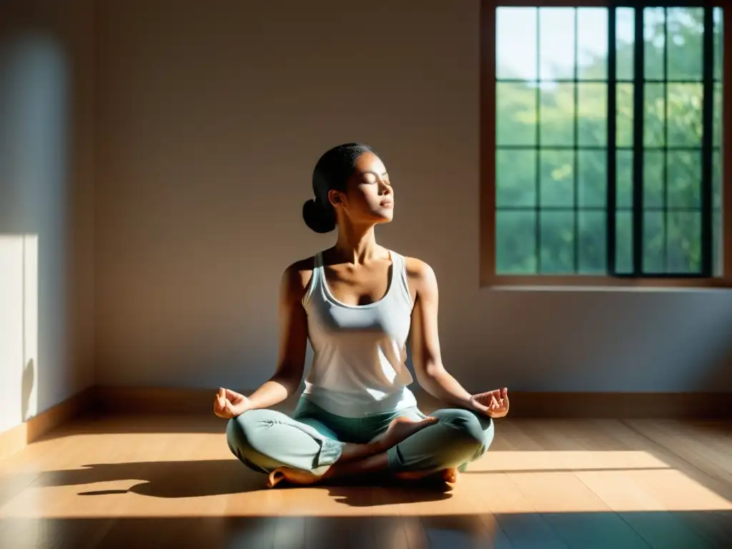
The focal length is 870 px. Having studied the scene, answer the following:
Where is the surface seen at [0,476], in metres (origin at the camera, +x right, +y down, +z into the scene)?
(-1.16, 0.64, 2.77)

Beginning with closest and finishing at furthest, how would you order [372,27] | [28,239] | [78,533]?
[78,533]
[28,239]
[372,27]

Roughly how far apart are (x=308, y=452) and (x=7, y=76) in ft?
5.68

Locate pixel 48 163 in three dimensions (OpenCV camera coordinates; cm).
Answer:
(-127, -44, 348)

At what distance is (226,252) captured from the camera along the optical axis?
4.02 m

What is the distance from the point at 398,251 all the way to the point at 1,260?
1.71 metres

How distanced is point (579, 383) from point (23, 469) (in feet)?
7.88

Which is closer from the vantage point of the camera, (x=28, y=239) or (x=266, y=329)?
(x=28, y=239)

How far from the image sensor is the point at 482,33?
414 centimetres

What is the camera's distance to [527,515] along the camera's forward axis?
2.31m

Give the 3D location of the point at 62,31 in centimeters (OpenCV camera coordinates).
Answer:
(-125, -100, 359)

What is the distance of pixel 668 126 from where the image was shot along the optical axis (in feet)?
13.6

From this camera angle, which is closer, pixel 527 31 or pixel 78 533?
pixel 78 533

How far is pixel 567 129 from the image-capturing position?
4148 mm

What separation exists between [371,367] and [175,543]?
895 millimetres

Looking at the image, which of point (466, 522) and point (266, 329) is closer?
point (466, 522)

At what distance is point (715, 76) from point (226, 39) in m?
2.32

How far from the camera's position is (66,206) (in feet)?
12.1

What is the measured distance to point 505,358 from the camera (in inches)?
158

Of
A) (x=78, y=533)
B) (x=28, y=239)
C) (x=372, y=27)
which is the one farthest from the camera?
(x=372, y=27)

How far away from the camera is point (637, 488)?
8.58 ft

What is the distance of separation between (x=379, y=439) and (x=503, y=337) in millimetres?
1471

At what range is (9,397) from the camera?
314 centimetres
